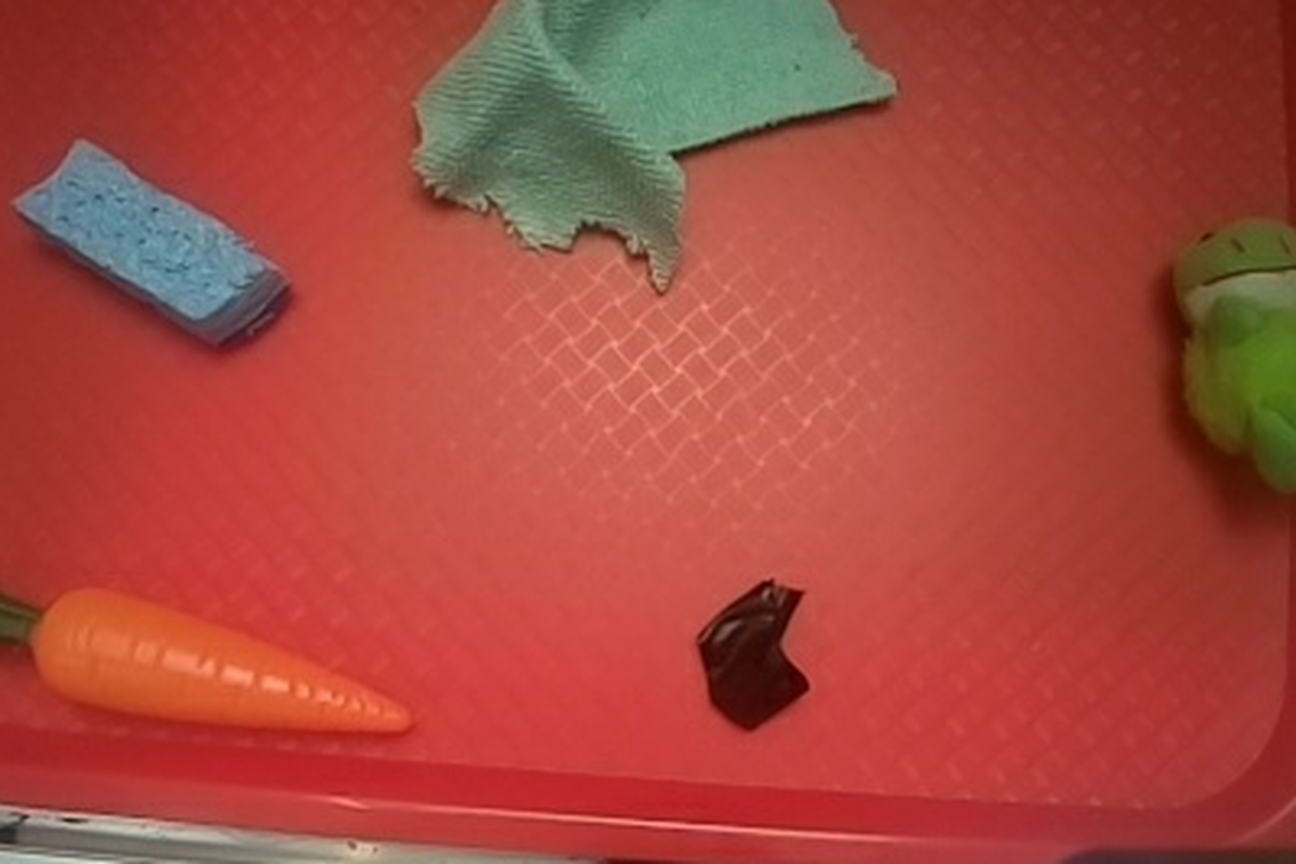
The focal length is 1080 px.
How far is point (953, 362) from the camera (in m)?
0.284
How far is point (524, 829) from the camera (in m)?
0.268
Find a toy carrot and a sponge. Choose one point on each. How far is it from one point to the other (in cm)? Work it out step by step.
Toy carrot: at (193, 660), depth ≈ 27.0 cm
Sponge: at (151, 241), depth ≈ 26.9 cm
Offset in the image plane ≈ 10.7 cm
Depth offset = 27.0 - 26.9 = 0.1 cm
Straight-line distance = √(offset in the image plane² + depth offset²) = √(10.7² + 0.1²) = 10.7 cm
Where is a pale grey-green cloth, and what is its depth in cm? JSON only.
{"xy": [654, 63], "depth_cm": 28.8}
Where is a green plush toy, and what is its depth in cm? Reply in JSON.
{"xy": [1268, 349], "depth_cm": 25.6}
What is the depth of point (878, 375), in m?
0.285
